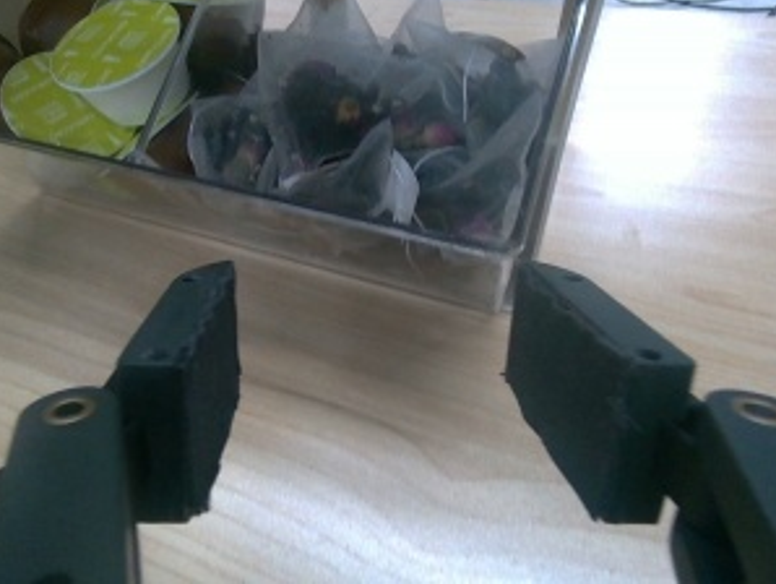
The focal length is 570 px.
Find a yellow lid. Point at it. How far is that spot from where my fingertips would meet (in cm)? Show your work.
Where the fingertips would meet: pixel (371, 303), depth ~ 11.2 cm
Yellow lid: pixel (123, 40), depth ~ 21.6 cm
Ahead = object depth - fingertip depth = 21.6 - 11.2 = 10.4 cm
Right of the fingertips ~ -8.7 cm
Down from the fingertips ~ -9.5 cm
Total distance = sqrt(ahead**2 + right**2 + down**2) = sqrt(10.4**2 + (-8.7)**2 + (-9.5)**2) = 16.6 cm
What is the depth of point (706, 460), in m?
0.06
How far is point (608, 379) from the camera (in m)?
0.07
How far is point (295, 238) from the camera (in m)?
0.23
